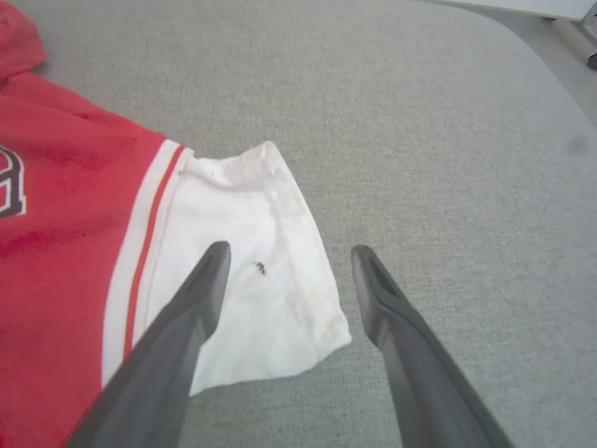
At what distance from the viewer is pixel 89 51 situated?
21.2 centimetres

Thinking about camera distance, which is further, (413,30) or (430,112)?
(413,30)

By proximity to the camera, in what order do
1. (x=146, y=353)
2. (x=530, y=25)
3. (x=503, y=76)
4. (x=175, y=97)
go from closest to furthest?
(x=146, y=353) < (x=175, y=97) < (x=503, y=76) < (x=530, y=25)

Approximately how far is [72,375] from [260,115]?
176mm

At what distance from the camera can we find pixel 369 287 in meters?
0.091

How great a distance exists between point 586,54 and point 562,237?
135.1cm

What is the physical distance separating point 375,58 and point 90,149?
0.230 metres

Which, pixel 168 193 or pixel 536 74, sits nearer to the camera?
pixel 168 193

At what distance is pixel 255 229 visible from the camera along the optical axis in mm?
164

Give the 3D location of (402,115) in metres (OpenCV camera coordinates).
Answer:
(0.077, -0.081, 0.232)

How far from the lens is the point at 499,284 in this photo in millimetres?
180

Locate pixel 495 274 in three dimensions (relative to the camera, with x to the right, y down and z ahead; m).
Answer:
(0.114, 0.029, 0.183)

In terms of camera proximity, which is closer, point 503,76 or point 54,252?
point 54,252

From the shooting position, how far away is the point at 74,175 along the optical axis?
0.157 meters

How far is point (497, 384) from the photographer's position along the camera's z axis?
0.154m

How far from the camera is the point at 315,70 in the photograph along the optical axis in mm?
240

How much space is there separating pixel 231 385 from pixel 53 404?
0.073 meters

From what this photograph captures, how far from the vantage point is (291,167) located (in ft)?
0.623

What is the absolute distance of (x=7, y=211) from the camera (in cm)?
14.4

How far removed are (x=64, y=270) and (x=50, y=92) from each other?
0.116 metres

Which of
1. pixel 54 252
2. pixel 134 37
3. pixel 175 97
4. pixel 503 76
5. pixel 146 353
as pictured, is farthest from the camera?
pixel 503 76

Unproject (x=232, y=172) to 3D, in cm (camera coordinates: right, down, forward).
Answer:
(-3.8, -2.9, 17.4)

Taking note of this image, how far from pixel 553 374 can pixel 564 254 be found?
0.078 meters
